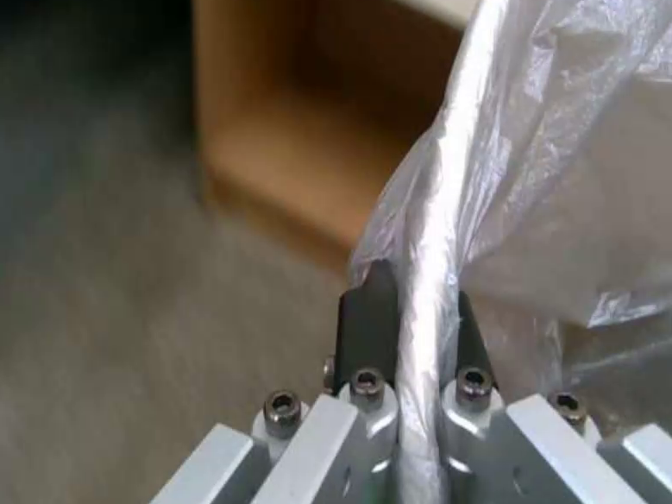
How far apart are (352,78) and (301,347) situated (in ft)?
1.170

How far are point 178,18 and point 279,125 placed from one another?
32.1 cm

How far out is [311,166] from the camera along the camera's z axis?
0.559 meters

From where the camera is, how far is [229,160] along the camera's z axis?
1.746 ft

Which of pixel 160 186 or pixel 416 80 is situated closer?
pixel 160 186

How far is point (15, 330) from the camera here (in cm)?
43.4

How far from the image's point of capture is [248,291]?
1.709 ft

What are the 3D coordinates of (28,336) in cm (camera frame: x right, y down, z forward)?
(-30.6, 6.3, 43.4)

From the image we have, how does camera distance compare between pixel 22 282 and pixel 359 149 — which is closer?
pixel 22 282

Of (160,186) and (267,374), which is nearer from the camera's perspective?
(267,374)

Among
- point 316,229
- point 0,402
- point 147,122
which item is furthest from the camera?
point 147,122

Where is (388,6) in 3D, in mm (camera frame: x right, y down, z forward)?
(80, -275, 637)

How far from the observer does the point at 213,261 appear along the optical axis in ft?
1.732

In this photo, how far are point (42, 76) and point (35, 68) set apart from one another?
1.1cm

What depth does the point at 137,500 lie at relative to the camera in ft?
1.257

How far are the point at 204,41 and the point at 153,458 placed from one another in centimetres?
30.9

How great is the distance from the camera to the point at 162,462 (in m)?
0.403

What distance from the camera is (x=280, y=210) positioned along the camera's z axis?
0.526m

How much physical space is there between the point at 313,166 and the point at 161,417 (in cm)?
28.6

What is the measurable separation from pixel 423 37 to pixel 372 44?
88 mm

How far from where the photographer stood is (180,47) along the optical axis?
2.438 ft

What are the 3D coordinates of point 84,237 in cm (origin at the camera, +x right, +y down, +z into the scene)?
(-29.1, -1.2, 50.4)

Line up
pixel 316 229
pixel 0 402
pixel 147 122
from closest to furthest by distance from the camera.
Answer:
pixel 0 402 < pixel 316 229 < pixel 147 122
